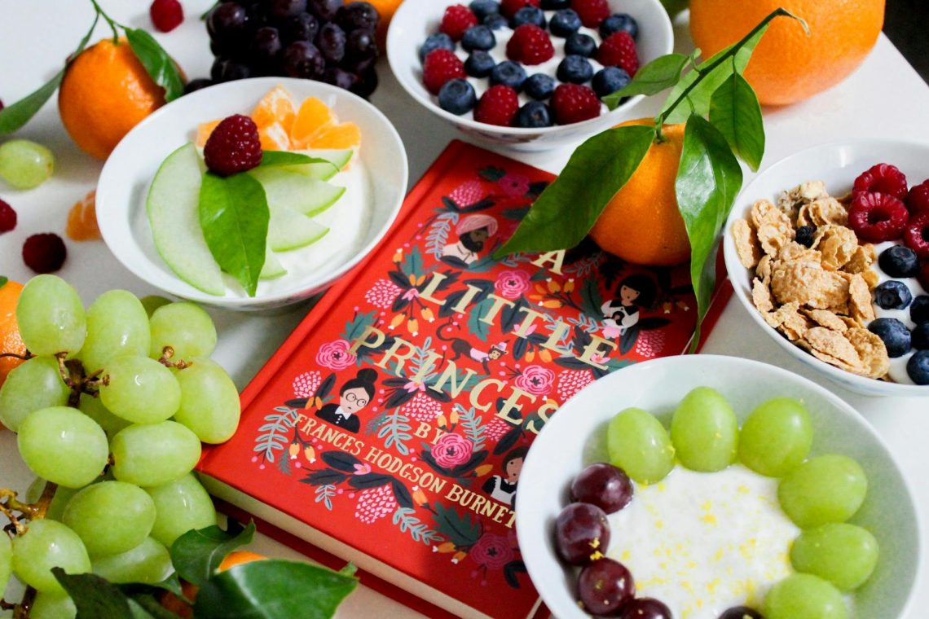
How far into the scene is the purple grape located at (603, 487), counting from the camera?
~44.1cm
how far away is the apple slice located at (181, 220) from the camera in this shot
~53.2cm
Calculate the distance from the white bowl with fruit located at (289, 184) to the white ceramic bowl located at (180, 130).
~6.3cm
